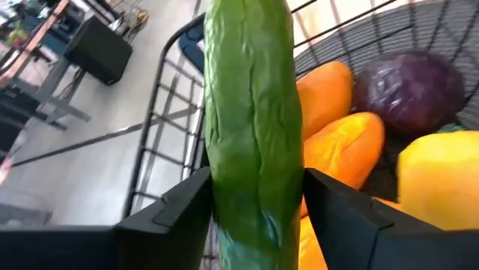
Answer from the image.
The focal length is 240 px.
**In photo terms, if a rope tied to the lemon is pulled leftwards, does the lemon move away from the centre or toward the centre?**
toward the centre

**If the green cucumber slid into the lemon, which way would the lemon get knocked from the camera's view, right or left?**
right

